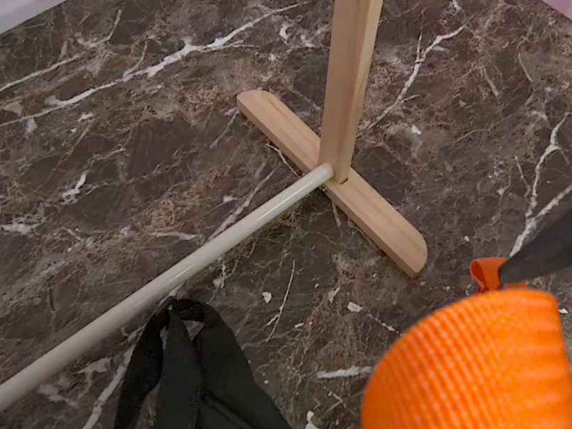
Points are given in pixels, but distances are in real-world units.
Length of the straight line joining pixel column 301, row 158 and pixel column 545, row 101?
11.3 inches
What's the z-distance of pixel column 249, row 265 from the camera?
15.3 inches
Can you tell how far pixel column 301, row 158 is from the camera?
16.8 inches
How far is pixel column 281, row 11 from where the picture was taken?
21.3 inches
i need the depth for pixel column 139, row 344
12.4 inches
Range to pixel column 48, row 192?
16.5 inches
